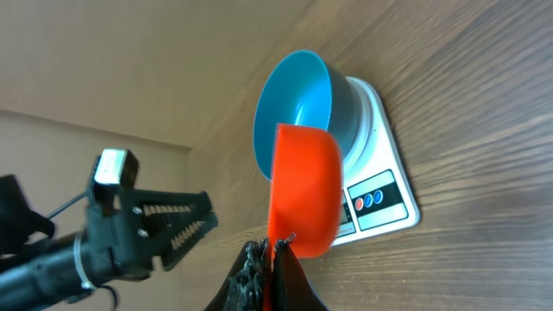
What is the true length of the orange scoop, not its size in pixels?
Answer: 5.4 centimeters
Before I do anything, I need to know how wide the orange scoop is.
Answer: 2.8 centimeters
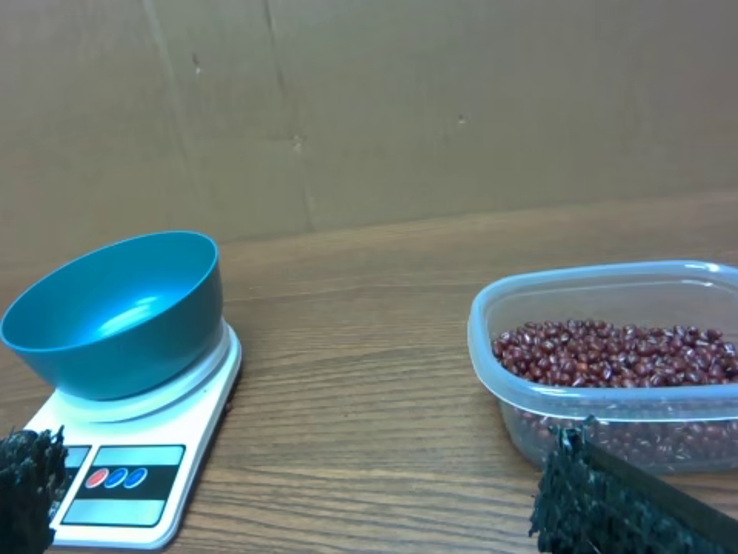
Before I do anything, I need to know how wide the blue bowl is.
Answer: 13.8 centimeters
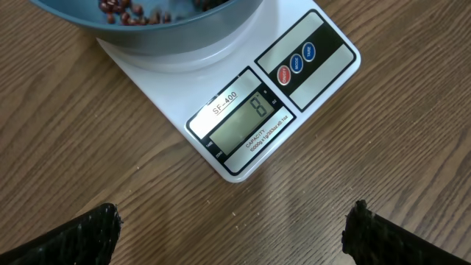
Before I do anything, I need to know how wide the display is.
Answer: 2.0 centimeters
